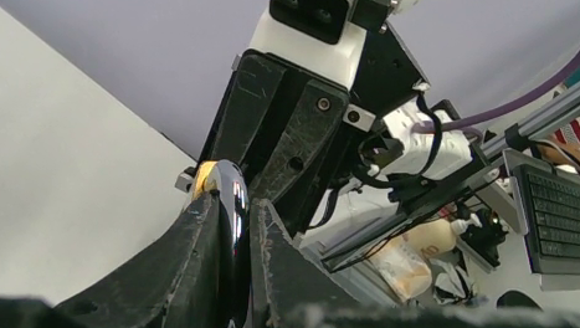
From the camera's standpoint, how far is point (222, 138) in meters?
0.265

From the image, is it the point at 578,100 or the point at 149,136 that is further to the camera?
the point at 149,136

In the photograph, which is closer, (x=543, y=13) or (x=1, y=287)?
(x=1, y=287)

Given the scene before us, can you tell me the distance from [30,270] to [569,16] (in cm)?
79.5

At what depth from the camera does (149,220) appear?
0.767 meters

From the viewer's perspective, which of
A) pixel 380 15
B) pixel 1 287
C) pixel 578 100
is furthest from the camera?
pixel 578 100

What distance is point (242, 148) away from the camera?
0.873 feet

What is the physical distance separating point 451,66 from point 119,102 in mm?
529

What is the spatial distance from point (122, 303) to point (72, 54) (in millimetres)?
891

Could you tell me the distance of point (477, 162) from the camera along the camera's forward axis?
602mm

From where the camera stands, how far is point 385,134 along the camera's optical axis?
1.389ft

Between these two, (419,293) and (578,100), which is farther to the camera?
(419,293)

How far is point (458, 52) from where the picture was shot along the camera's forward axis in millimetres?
827

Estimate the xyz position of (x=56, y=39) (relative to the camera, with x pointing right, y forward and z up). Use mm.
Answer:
(-388, 858, 207)

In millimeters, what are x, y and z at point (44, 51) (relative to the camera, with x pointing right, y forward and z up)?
(-380, 798, 173)

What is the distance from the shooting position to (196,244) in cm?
10.4

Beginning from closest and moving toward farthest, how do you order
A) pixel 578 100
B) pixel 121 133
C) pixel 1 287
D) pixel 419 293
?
1. pixel 1 287
2. pixel 578 100
3. pixel 121 133
4. pixel 419 293

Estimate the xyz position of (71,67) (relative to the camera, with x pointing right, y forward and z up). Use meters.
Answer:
(-0.347, 0.824, 0.152)

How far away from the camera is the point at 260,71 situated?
0.269 metres

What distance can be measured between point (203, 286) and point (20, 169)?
657 millimetres

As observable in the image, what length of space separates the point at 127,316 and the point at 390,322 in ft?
0.150

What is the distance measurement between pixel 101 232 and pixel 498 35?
633mm

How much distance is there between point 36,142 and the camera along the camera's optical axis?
70.0 cm
